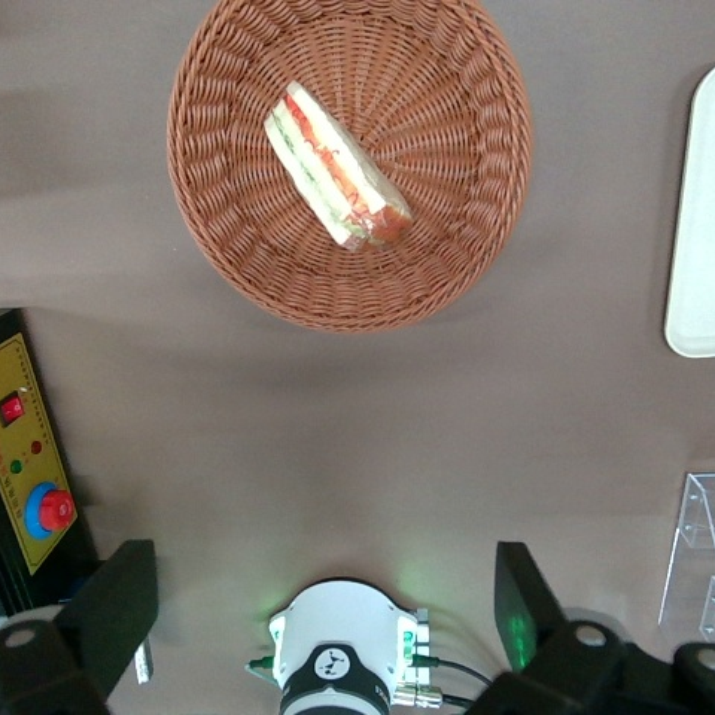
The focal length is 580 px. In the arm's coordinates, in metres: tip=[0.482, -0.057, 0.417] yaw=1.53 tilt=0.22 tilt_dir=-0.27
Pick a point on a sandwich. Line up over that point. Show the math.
Sandwich: pixel (335, 164)
Spot straight below the gripper: (379, 259)
Offset right in the image ~ -0.028 m
Offset up in the image ~ 0.089 m
Image right, in the arm's axes = (cos(yaw), sin(yaw)) = (cos(1.53), sin(1.53)) = (0.041, 0.999)
Image up, in the arm's axes = (-sin(yaw), cos(yaw)) = (-0.999, 0.041)
Move = offset right * image right + offset up * image up = -0.028 * (0.041, 0.999) + 0.089 * (-0.999, 0.041) = (-0.090, -0.024) m
Target = tip + move = (0.482, -0.057) + (-0.090, -0.024) = (0.392, -0.081) m
Distance to move = sqrt((-0.090)**2 + (-0.024)**2) = 0.093 m
Lined up before moving (within 0.02 m)? 0.093 >= 0.02, so no
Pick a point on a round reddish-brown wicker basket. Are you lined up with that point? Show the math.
Round reddish-brown wicker basket: pixel (222, 240)
Spot straight below the gripper: (379, 259)
Offset right in the image ~ -0.135 m
Offset up in the image ~ 0.025 m
Image right, in the arm's axes = (cos(yaw), sin(yaw)) = (cos(1.53), sin(1.53)) = (0.041, 0.999)
Image up, in the arm's axes = (-sin(yaw), cos(yaw)) = (-0.999, 0.041)
Move = offset right * image right + offset up * image up = -0.135 * (0.041, 0.999) + 0.025 * (-0.999, 0.041) = (-0.031, -0.134) m
Target = tip + move = (0.482, -0.057) + (-0.031, -0.134) = (0.451, -0.191) m
Distance to move = sqrt((-0.031)**2 + (-0.134)**2) = 0.138 m
Lined up (within 0.02 m)? 0.138 >= 0.02, so no
